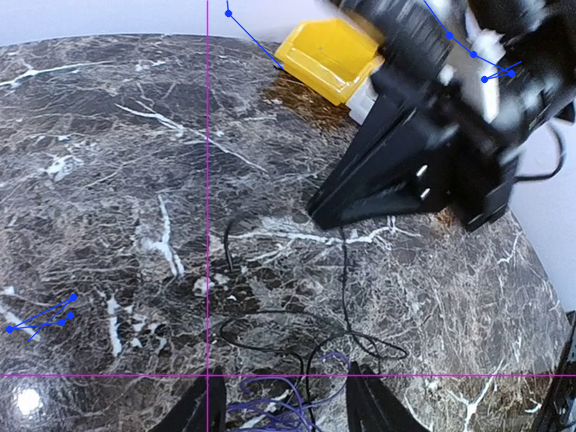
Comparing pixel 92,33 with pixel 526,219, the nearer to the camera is pixel 92,33.
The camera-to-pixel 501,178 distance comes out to 119mm.
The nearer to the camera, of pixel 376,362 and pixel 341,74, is pixel 376,362.
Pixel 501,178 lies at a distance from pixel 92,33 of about 509mm.
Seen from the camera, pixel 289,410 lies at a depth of 185mm.
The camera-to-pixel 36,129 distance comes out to 216mm.
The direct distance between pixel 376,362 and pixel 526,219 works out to 564mm.
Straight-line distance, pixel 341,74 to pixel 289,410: 499mm.
